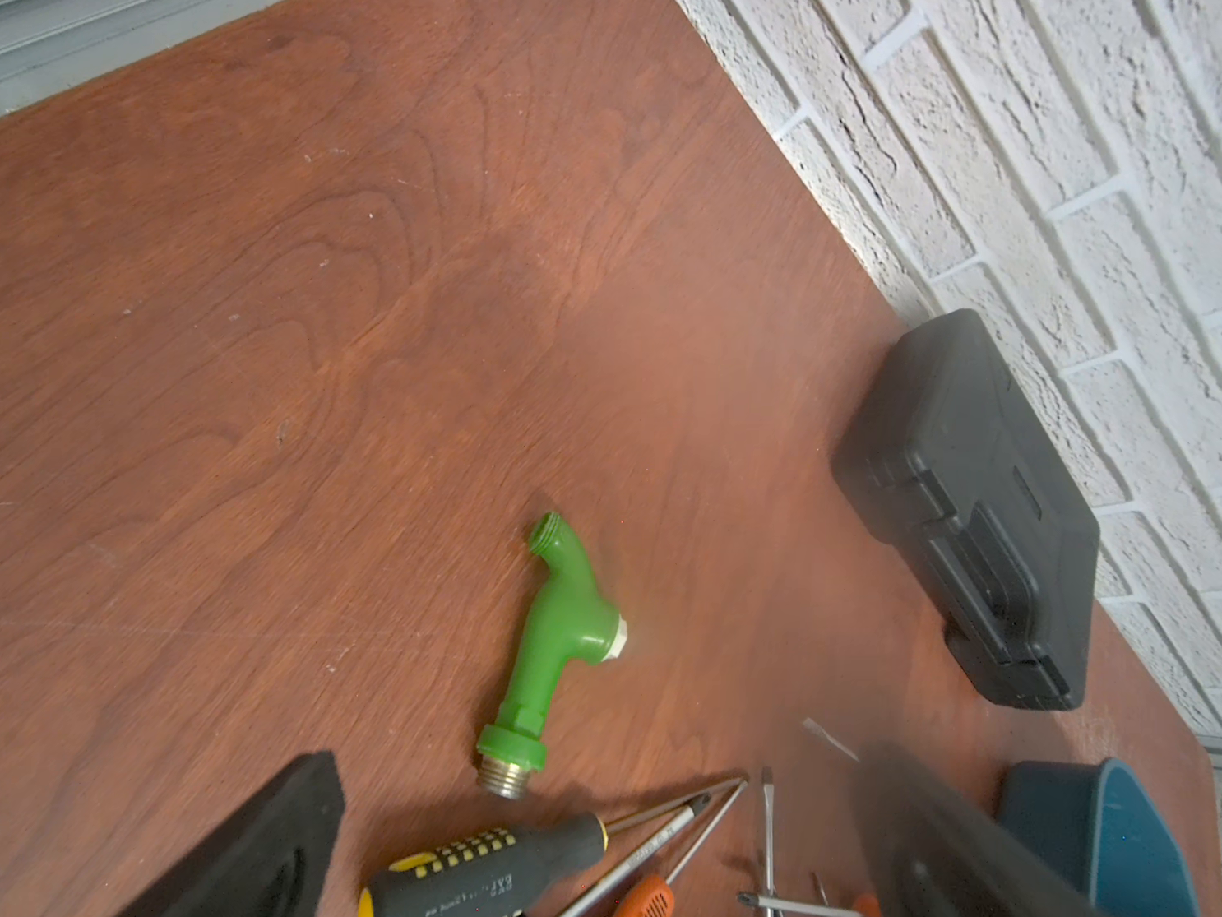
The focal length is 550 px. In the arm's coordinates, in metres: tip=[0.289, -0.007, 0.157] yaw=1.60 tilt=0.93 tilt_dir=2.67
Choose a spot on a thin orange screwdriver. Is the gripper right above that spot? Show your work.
Thin orange screwdriver: at (644, 901)
Where the gripper would land: (395, 691)
Offset right in the picture ≈ 0.108 m
Offset up in the picture ≈ -0.081 m
Picture right, in the arm's axes = (cos(yaw), sin(yaw)) = (cos(1.60), sin(1.60)) = (-0.029, 1.000)
Picture up, in the arm's axes = (-sin(yaw), cos(yaw)) = (-1.000, -0.029)
Move = offset right · picture right + offset up · picture up = 0.108 · (-0.029, 1.000) + (-0.081) · (-1.000, -0.029) = (0.078, 0.110) m
Target = tip + move = (0.289, -0.007) + (0.078, 0.110) = (0.367, 0.103) m
Distance to move = √(0.078² + 0.110²) = 0.135 m
Lined up (within 0.02 m)? 0.135 ≥ 0.02, so no
